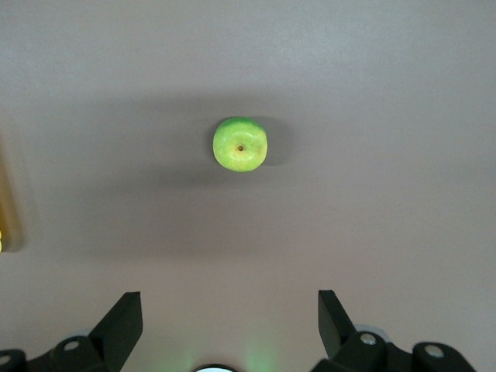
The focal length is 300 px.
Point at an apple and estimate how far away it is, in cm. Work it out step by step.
Pixel: (240, 139)
Edge pixels: (240, 117), (240, 171)
Size in the image = 171 - 117 = 54 px
Actual size ≈ 7.6 cm
Distance = focal length · actual size / size in the image = 300 · 7.6 / 54 = 42.2 cm
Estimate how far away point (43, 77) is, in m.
0.46
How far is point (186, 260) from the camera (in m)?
0.57
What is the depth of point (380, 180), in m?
0.49
